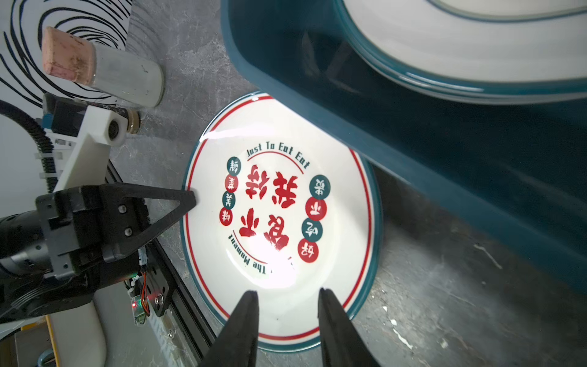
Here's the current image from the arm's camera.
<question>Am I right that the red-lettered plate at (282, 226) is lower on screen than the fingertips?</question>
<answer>Nope.</answer>
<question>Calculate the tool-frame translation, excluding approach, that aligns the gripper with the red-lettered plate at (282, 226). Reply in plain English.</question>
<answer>Shift 0.2 cm to the left and 2.5 cm down.</answer>
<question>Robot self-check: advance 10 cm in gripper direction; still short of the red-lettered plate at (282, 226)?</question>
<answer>Nope</answer>
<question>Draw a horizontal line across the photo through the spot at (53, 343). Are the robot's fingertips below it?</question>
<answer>Nope.</answer>
